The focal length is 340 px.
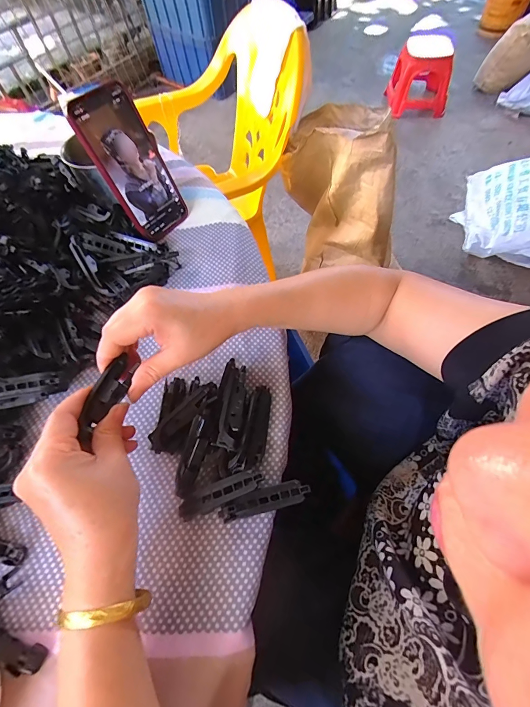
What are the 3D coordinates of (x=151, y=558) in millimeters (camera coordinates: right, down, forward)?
(-92, 167, 275)

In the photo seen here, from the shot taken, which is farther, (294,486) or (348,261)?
(348,261)

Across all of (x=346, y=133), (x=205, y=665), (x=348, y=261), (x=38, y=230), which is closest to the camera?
(x=205, y=665)

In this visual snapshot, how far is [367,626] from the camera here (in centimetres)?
28.2

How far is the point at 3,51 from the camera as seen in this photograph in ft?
4.610

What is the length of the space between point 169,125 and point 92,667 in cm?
109.7

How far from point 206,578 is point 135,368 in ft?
0.578

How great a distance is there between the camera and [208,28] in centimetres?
123.4

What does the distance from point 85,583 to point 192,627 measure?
97mm

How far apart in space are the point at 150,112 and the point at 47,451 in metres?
1.003

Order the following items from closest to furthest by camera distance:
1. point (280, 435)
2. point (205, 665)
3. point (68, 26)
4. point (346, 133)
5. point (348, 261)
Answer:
point (205, 665)
point (280, 435)
point (346, 133)
point (348, 261)
point (68, 26)

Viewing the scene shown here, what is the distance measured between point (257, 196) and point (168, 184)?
528mm

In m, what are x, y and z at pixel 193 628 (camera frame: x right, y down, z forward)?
(-0.054, 0.206, 0.252)

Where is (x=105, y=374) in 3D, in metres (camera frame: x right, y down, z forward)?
(-0.128, 0.017, 0.271)

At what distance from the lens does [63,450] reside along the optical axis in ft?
0.715

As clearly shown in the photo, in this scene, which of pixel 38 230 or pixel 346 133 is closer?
pixel 38 230

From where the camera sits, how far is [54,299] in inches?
14.24

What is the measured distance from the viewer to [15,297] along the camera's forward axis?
0.337 m

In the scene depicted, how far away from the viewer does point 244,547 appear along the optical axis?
0.906ft

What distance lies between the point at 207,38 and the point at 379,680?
177.9cm

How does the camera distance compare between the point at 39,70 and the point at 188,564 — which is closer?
the point at 188,564

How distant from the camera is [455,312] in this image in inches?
12.07

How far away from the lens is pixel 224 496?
0.920 ft
